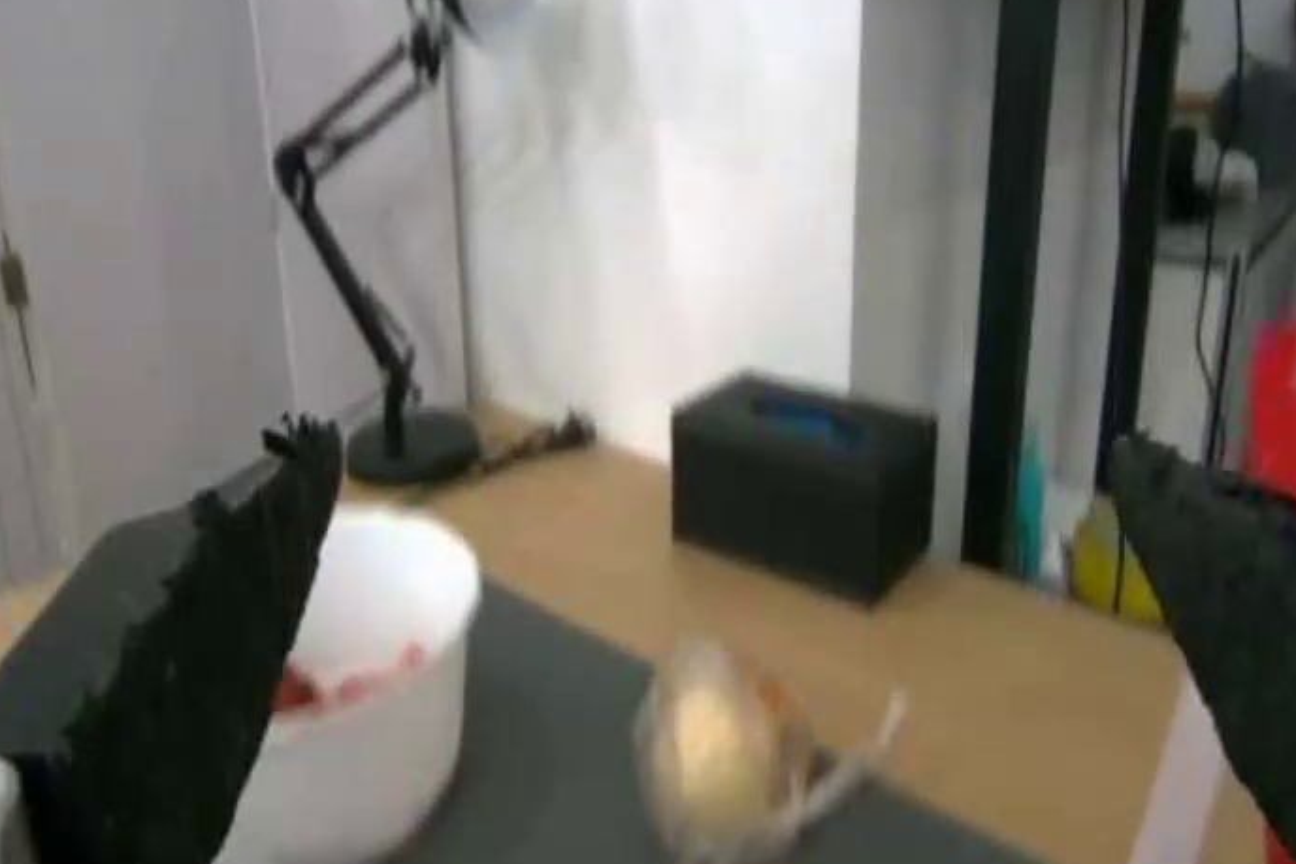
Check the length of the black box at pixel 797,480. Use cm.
22.8cm

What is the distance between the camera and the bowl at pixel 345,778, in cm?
48.7cm

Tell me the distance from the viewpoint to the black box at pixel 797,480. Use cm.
76.2cm

